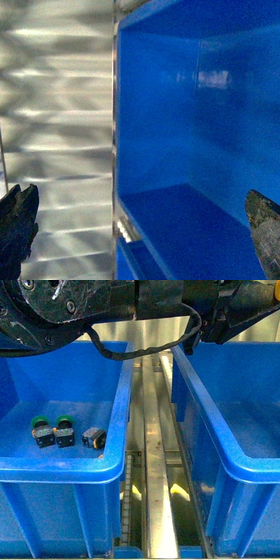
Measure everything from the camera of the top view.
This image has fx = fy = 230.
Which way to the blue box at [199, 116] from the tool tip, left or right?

Right.

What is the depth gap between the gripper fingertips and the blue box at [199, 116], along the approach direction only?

37.6 centimeters.

